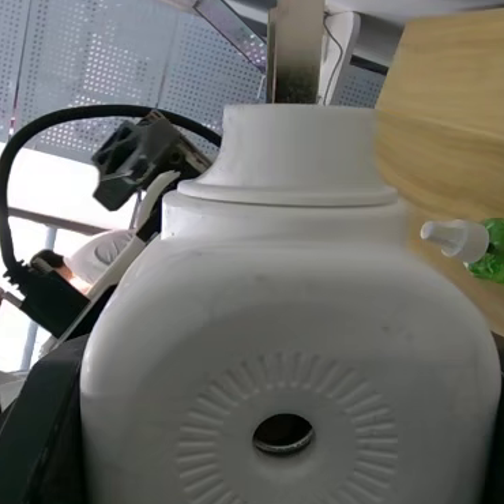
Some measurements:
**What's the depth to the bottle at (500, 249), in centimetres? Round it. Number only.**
35

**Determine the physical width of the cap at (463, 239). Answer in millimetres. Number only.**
25

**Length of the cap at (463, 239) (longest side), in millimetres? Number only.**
39

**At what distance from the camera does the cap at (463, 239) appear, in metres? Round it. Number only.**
0.35

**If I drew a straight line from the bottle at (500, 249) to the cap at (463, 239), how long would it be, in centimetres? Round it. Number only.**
3

